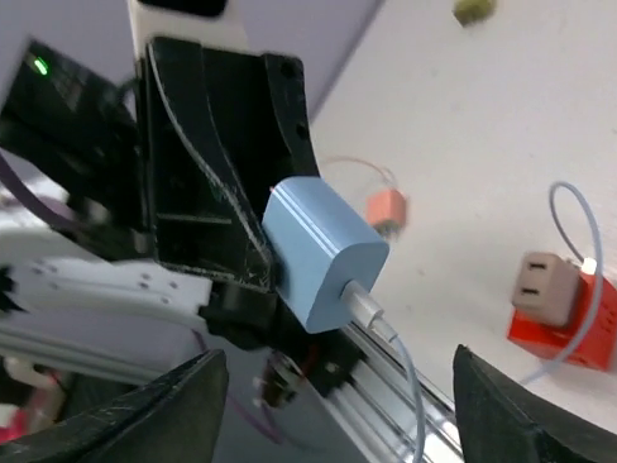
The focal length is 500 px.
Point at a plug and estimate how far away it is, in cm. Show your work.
Location: (549, 281)
Edge pixels: (537, 322), (557, 255)
Span in the image = √((557 - 537)² + (322 - 255)²) = 70 px
Actual span ≈ 4.5 cm
Depth = focal length × actual span / span in the image = 500 × 4.5 / 70 = 32.1 cm
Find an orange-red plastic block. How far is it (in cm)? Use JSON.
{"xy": [543, 340], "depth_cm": 35.7}
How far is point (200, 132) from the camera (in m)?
0.206
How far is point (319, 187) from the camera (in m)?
0.190
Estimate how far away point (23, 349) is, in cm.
67.3
